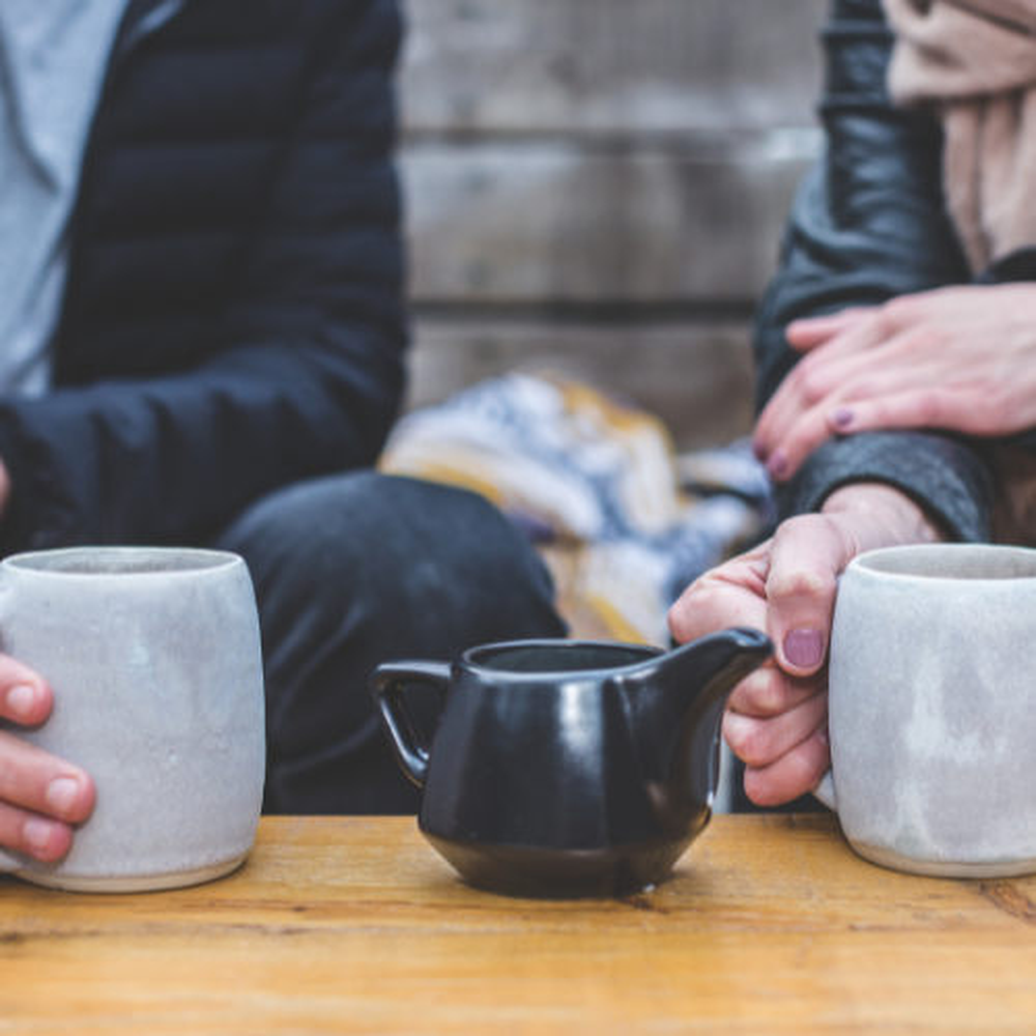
how long is the black ceramic pitcher at pixel column 570, row 759 actually, not in the image
Report lengths in millimeters.
Answer:
It's 120mm long.
